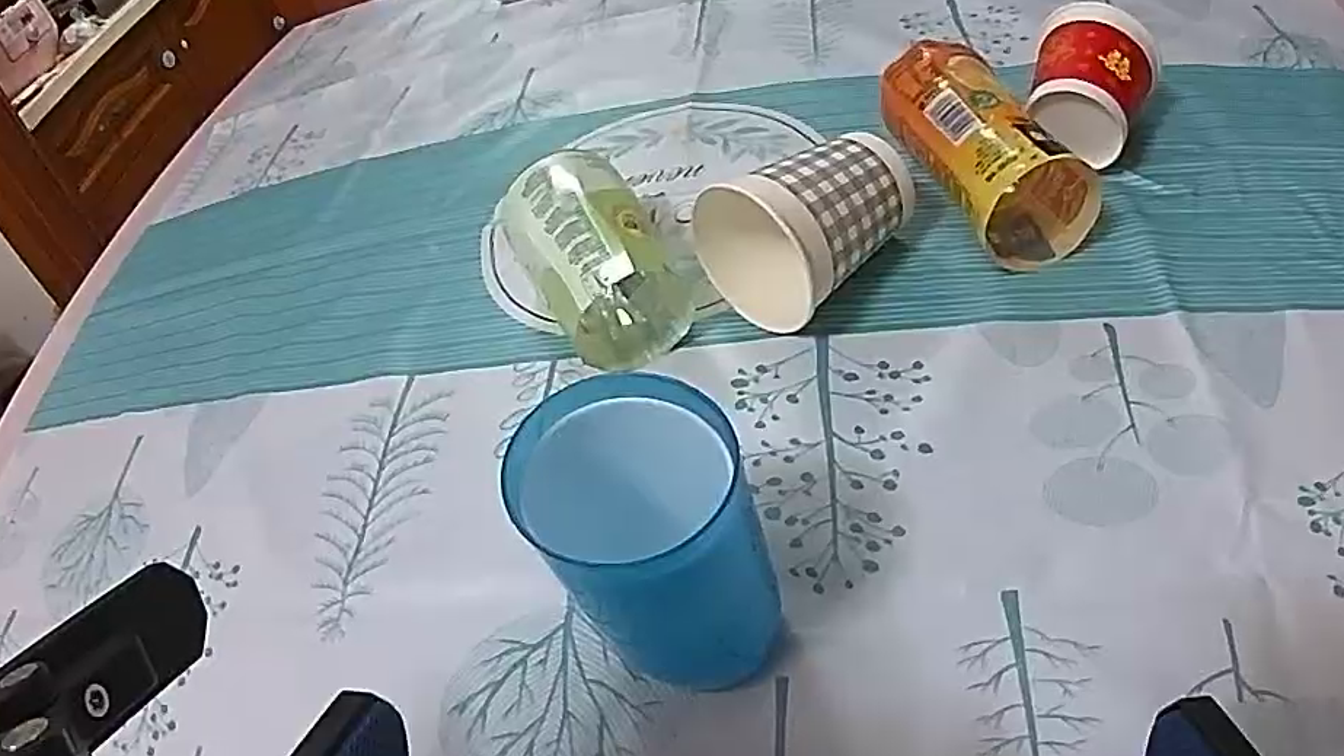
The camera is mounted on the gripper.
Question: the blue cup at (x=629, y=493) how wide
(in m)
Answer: 0.064

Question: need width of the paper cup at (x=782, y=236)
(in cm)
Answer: 6.7

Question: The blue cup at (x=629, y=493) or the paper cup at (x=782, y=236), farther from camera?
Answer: paper cup

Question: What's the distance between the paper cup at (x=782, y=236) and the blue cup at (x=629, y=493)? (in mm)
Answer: 185

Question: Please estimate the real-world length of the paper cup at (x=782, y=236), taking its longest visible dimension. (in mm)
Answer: 116

